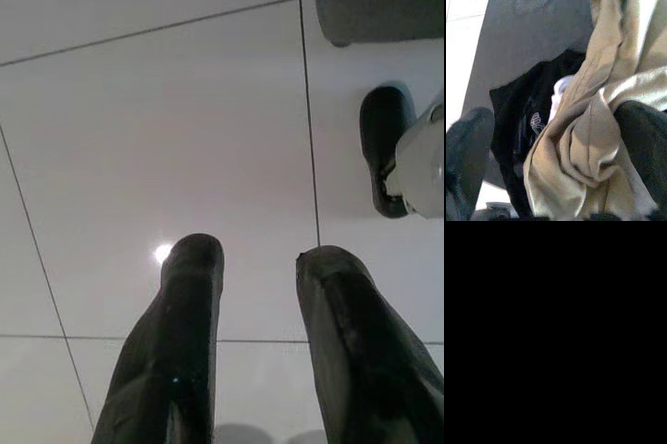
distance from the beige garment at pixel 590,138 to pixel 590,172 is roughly 0.8 in
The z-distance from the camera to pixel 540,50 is 11.5 in.
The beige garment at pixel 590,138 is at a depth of 3.7 in.
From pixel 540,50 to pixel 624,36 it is 7.4 in.
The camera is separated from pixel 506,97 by 11.3 in.
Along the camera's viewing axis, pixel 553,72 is 9.4 in out.
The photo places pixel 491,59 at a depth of 13.3 in.
